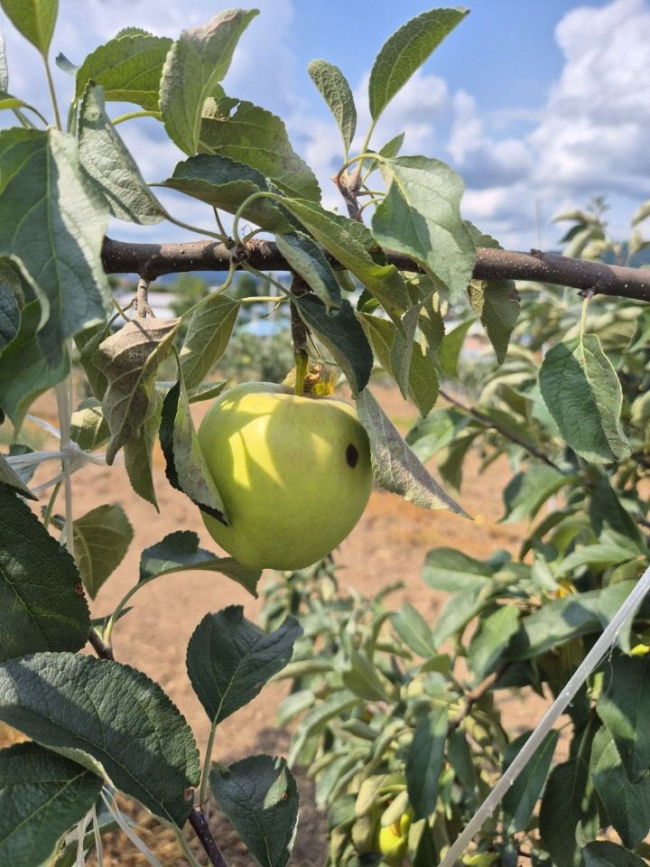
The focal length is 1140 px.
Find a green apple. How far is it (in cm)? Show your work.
Pixel: (283, 474)
Edge pixels: (265, 382), (303, 566)
Span in the image = sqrt((303 - 265)^2 + (566 - 382)^2) = 188 px
True span: about 7.7 cm
Distance from the camera = focal length * true span / span in the image = 1140 * 7.7 / 188 = 46.7 cm
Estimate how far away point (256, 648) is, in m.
0.567
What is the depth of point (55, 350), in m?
0.367
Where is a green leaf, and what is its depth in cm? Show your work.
Pixel: (198, 74)
Edge pixels: (169, 135), (228, 9)
Span in the image = sqrt((228 - 169)^2 + (135 - 9)^2) = 139 px
True span: about 5.2 cm
Distance from the camera = focal length * true span / span in the image = 1140 * 5.2 / 139 = 42.6 cm
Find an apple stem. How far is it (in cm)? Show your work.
Pixel: (299, 335)
Edge pixels: (294, 274), (301, 396)
Span in the image = sqrt((301 - 294)^2 + (396 - 274)^2) = 122 px
True span: about 5.2 cm
Distance from the camera = focal length * true span / span in the image = 1140 * 5.2 / 122 = 48.6 cm
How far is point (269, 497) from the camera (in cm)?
45.9
